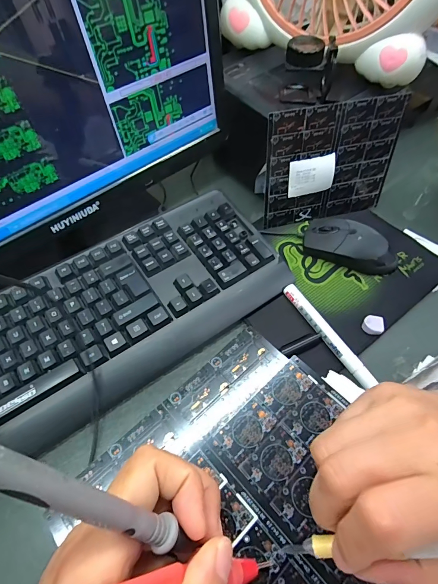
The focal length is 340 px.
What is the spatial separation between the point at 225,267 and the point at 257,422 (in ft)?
0.640

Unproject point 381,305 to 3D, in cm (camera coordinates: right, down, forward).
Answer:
(18.4, 1.5, 38.1)

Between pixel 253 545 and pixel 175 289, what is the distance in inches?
9.39

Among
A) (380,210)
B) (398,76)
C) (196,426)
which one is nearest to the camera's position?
(196,426)

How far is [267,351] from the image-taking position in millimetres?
241

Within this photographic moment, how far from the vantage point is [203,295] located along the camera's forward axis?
14.14 inches

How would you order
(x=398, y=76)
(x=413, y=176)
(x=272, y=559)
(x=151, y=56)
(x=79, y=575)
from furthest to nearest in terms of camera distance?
(x=413, y=176) > (x=398, y=76) > (x=151, y=56) > (x=272, y=559) > (x=79, y=575)

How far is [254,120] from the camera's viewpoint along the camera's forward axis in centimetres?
39.4

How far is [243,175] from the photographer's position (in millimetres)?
464

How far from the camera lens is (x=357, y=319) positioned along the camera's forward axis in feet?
1.216

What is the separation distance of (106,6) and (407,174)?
66.4cm

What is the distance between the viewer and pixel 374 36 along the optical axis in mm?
363

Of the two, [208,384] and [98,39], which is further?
[98,39]

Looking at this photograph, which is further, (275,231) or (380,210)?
(380,210)

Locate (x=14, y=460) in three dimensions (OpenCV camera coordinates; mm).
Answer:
(-59, 48, 96)

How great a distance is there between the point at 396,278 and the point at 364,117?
0.622 feet

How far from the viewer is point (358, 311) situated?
1.235 ft

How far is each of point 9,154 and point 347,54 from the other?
0.379m

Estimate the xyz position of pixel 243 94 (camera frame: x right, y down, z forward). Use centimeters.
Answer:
(2.9, -23.7, 40.1)

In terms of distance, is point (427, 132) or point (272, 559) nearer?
point (272, 559)

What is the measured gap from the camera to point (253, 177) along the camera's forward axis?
447 millimetres

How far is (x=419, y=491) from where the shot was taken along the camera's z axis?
13.3 cm

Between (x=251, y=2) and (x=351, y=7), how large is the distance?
0.375ft
